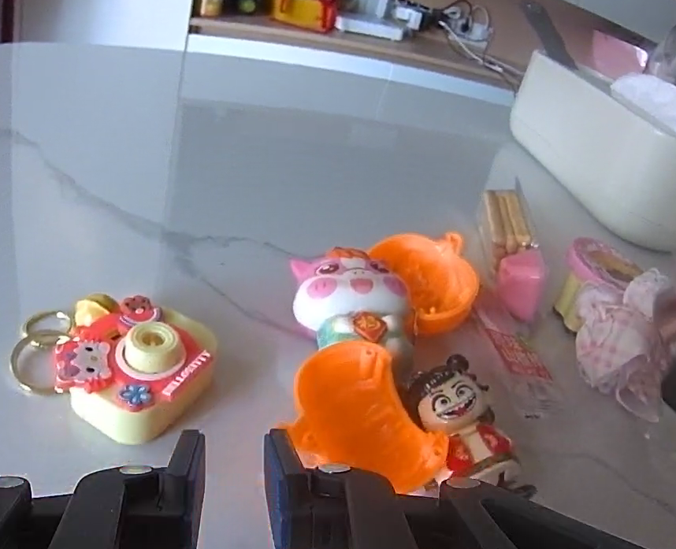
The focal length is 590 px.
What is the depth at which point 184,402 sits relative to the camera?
0.195m

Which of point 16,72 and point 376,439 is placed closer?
point 376,439

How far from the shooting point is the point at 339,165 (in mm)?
406

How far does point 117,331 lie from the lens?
0.656ft

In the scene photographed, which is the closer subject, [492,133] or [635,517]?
[635,517]

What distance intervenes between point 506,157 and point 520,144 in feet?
0.180

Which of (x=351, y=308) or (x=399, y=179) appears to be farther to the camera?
(x=399, y=179)

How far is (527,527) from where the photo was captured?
0.273 feet

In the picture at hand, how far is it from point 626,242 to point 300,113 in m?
0.292

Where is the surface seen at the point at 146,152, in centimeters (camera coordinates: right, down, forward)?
(-11.9, -7.9, 35.5)

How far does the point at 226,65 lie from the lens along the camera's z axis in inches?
21.18

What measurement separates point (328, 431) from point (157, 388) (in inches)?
2.29

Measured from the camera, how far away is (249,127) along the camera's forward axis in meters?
0.423

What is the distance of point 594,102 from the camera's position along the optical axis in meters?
0.441

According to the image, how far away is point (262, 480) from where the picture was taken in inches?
7.35

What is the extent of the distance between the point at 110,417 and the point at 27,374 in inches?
1.64

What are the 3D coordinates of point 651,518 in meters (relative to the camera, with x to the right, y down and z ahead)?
(0.142, 0.102, 0.217)
